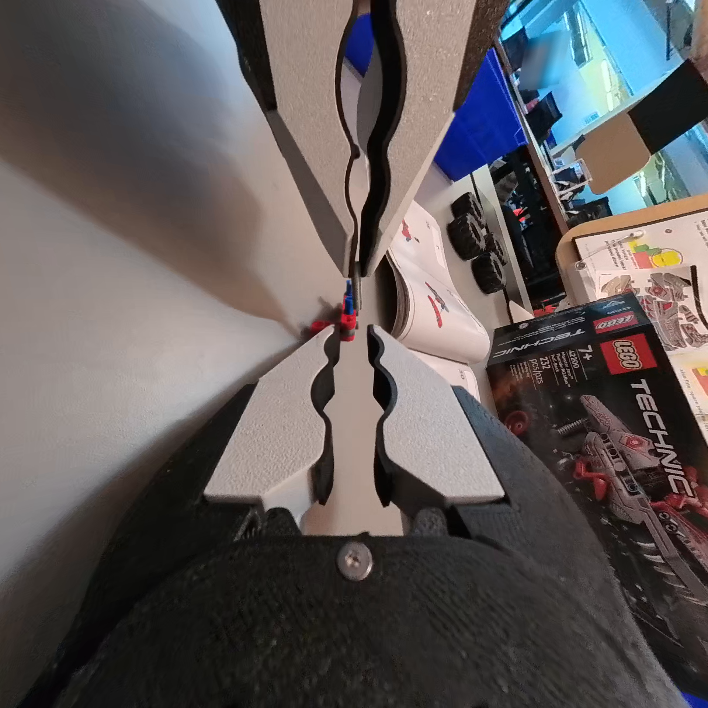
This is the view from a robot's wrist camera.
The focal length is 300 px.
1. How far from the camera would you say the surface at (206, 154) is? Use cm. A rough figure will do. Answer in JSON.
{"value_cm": 15}
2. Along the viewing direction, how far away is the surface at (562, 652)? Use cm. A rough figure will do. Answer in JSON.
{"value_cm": 4}
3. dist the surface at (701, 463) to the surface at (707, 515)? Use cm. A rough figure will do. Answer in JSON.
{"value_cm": 4}
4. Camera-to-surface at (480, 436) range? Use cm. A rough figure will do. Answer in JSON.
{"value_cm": 8}
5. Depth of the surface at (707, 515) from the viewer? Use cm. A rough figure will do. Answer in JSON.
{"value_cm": 21}
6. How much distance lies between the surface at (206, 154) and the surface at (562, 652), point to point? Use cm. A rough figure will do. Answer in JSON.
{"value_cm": 21}
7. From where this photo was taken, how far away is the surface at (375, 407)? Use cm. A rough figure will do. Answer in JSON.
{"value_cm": 19}
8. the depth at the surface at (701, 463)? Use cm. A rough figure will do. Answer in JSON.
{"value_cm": 22}
